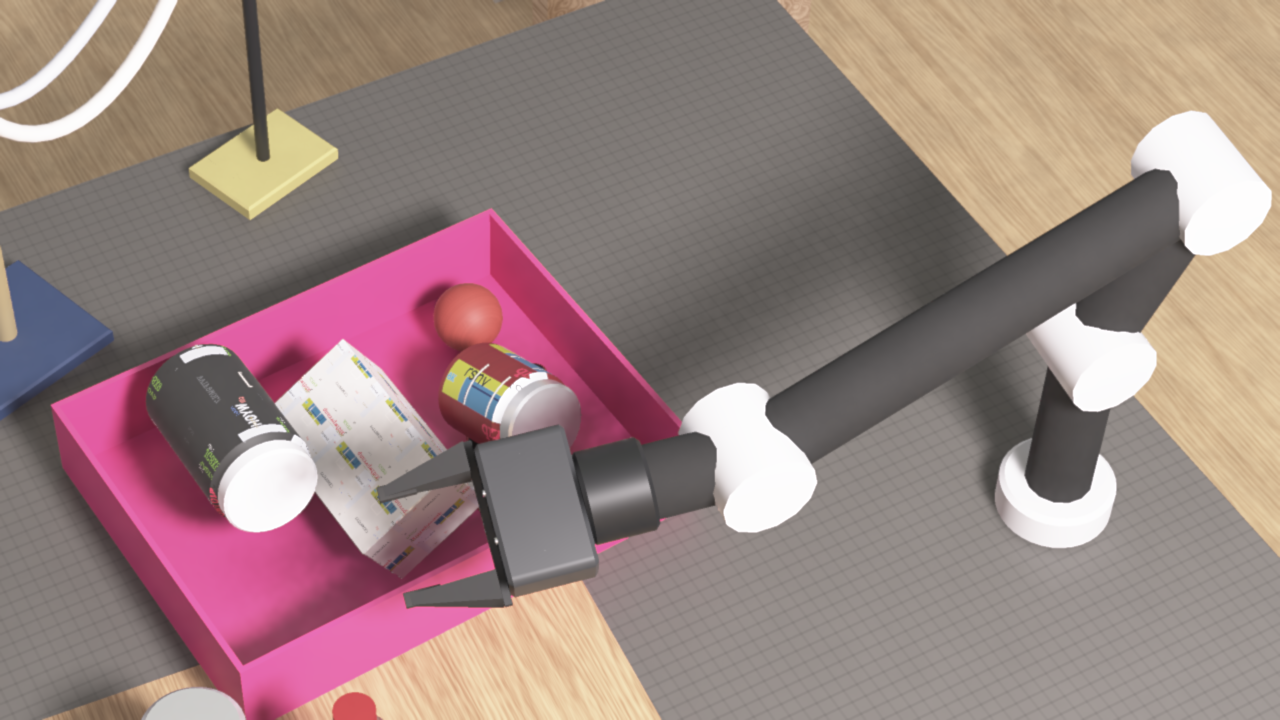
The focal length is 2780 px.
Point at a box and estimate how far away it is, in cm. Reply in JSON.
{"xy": [370, 453], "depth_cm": 210.8}
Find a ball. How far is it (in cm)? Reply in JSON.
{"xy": [467, 316], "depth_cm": 224.7}
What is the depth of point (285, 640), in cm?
208.7
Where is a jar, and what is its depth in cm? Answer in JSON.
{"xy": [504, 396], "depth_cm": 212.7}
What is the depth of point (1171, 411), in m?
3.442
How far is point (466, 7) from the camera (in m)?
3.901
